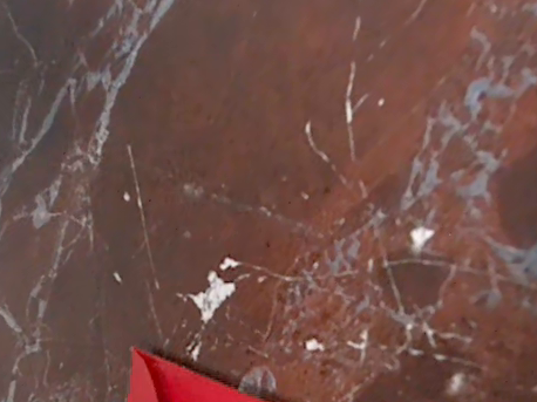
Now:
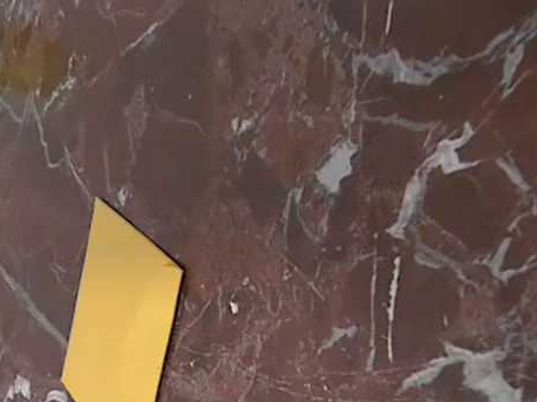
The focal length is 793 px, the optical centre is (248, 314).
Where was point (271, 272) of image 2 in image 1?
out of view
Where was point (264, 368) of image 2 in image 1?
out of view
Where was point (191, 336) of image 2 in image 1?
out of view
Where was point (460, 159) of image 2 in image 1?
out of view
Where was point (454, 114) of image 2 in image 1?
out of view
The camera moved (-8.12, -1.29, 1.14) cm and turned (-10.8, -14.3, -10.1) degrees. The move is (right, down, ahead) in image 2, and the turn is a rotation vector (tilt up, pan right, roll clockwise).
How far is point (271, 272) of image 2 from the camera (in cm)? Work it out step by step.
Match in image 1: out of view, so can't triangulate
Depth ≈ 31.6 cm
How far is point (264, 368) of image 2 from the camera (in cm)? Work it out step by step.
Match in image 1: out of view, so can't triangulate
Depth ≈ 31.8 cm
